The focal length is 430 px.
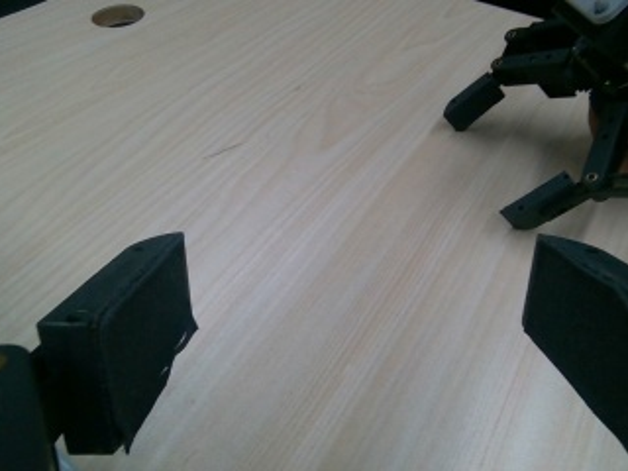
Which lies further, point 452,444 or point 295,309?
point 295,309

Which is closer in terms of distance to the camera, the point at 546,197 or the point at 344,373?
the point at 344,373

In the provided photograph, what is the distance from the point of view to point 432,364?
202 millimetres

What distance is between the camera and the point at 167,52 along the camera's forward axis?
37.7 cm

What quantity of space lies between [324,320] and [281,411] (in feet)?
0.159

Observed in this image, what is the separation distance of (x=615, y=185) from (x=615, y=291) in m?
0.177

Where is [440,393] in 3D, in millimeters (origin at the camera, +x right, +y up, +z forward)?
(58, -72, 193)

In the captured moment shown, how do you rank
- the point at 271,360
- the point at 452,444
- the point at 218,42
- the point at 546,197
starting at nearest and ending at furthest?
the point at 452,444, the point at 271,360, the point at 546,197, the point at 218,42

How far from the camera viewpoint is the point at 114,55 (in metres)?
0.373

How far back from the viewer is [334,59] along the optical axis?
374 millimetres

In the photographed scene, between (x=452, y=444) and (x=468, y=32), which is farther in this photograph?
(x=468, y=32)

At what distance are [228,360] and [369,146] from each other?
0.177m

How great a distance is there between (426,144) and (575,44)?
0.344 ft

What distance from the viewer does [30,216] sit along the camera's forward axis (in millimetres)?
255

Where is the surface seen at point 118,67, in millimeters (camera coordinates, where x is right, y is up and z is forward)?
(-165, 142, 361)

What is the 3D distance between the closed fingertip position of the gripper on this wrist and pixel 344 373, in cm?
10.2

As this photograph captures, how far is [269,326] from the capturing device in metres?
0.213

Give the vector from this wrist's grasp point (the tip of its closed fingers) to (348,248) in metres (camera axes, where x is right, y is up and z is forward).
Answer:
(0.008, 0.000, 0.131)

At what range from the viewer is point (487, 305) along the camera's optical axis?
222 mm

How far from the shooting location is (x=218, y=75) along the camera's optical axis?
1.163 feet

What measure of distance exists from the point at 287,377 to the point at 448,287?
9.8 cm

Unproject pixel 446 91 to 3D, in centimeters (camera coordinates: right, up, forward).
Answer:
(10.9, 11.8, 34.7)

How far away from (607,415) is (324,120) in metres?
0.276

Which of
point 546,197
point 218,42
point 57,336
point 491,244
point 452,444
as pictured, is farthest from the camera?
point 218,42

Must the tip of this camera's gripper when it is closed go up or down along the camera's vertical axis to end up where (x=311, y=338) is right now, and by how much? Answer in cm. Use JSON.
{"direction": "down", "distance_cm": 4.3}

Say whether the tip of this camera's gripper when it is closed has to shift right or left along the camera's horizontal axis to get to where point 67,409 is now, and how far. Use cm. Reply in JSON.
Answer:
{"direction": "left", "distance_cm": 5.1}

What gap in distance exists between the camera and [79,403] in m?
0.067
